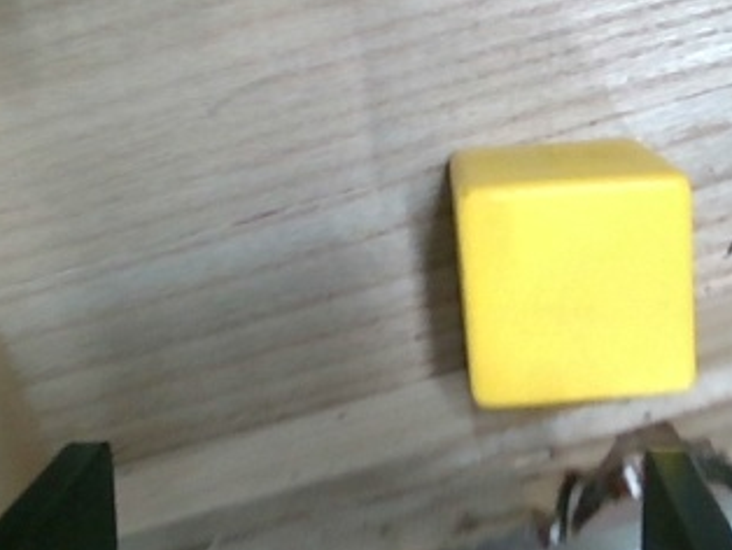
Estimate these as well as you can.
Would you mind estimating how wide the yellow block is?
Roughly 1.9 in.
